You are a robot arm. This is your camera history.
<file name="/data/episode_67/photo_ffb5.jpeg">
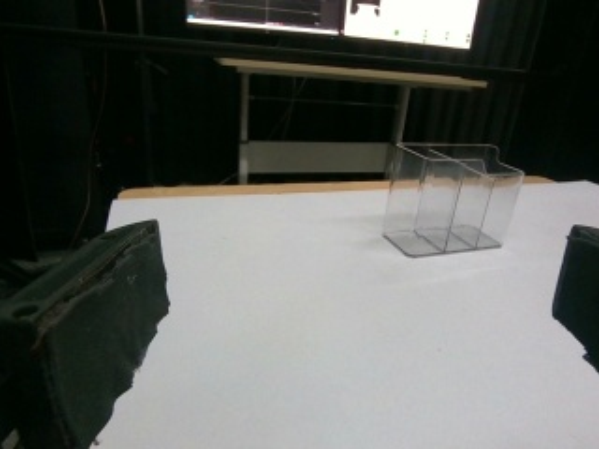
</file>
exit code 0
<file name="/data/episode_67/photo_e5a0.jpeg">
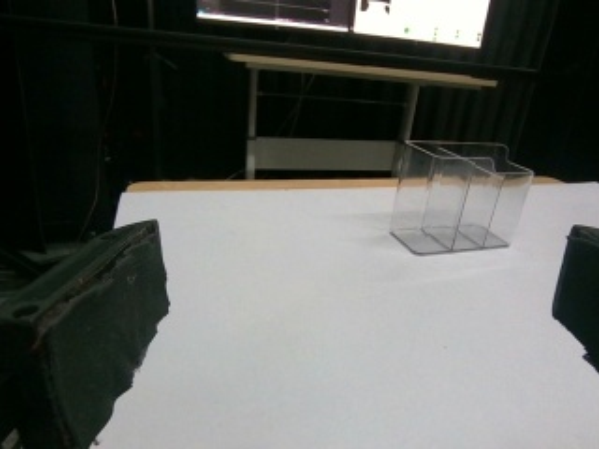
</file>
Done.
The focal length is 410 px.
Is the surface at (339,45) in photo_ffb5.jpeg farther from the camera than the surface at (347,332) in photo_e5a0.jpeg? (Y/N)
Y
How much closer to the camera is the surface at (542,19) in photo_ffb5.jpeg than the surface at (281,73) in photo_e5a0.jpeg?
0.62m
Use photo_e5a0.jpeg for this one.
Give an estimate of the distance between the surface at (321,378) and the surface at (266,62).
1.28m
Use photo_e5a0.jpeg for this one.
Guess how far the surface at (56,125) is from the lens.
1.34m
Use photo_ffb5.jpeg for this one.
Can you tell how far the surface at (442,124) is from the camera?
2.48m
